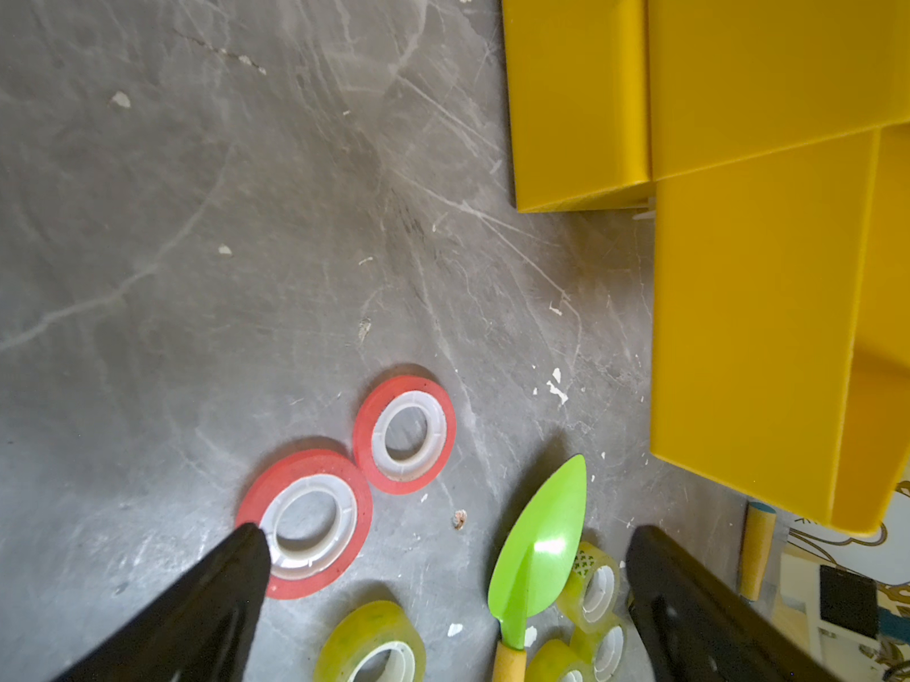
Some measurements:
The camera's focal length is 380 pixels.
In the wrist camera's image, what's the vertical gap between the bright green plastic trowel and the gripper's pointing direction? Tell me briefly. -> 149 mm down in the wrist view.
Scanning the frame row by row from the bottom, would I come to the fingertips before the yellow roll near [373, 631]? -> No.
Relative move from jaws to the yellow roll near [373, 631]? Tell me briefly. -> Roughly 31 mm left, 101 mm down and 33 mm forward.
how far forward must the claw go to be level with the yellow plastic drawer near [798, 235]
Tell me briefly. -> Something like 54 mm.
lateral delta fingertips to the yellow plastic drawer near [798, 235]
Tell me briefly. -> Just about 109 mm right.
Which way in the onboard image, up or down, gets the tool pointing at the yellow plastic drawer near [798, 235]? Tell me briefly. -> Up.
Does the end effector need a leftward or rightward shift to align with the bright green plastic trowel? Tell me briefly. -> Right.
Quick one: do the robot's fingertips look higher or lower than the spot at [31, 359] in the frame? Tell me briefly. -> In the frame, the robot's fingertips appear lower than the spot at [31, 359].
